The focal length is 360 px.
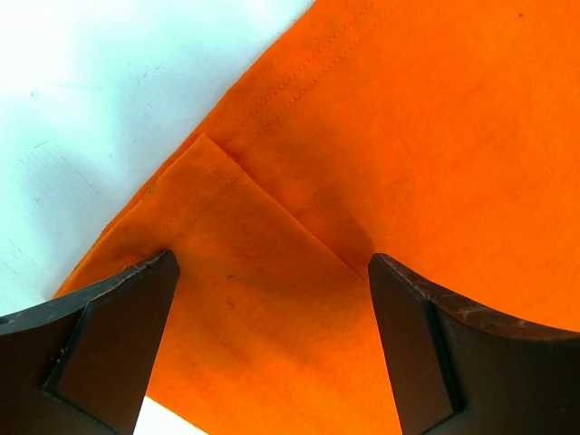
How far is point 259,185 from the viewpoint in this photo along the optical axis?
0.473 ft

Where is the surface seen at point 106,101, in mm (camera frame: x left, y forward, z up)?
(69, 137, 47)

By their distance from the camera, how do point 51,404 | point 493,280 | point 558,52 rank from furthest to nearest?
point 493,280
point 558,52
point 51,404

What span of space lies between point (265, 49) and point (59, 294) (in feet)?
0.440

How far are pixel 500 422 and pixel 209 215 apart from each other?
11.3 cm

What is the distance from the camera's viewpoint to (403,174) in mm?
147

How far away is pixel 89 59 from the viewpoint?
133 mm

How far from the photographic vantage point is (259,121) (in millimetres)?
139

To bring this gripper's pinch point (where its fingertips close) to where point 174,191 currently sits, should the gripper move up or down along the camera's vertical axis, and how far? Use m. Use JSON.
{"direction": "up", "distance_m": 0.028}

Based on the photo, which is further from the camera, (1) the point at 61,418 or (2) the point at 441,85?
(2) the point at 441,85

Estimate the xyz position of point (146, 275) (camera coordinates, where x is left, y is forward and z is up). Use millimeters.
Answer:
(47, 121, -19)

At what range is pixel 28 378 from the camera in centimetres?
6.6

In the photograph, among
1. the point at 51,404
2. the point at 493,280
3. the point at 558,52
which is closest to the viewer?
the point at 51,404

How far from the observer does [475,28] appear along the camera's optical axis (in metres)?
0.134

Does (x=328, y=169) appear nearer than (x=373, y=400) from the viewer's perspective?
Yes

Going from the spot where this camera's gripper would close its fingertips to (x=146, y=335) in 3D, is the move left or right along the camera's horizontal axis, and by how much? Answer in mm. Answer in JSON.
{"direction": "left", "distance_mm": 42}

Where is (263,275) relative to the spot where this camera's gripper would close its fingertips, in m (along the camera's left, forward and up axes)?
(0.003, 0.004, -0.007)

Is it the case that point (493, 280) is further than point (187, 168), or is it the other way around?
point (493, 280)

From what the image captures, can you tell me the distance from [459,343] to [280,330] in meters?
0.099

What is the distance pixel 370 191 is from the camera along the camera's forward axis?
0.486ft

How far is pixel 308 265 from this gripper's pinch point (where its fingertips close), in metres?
0.017

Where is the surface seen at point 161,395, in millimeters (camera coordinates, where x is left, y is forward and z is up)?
(57, 165, -82)

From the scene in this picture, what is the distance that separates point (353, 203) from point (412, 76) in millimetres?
54

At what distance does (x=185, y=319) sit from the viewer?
0.157m

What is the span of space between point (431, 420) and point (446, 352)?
0.021 meters

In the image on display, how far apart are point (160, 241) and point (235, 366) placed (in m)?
0.068

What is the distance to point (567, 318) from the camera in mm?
169
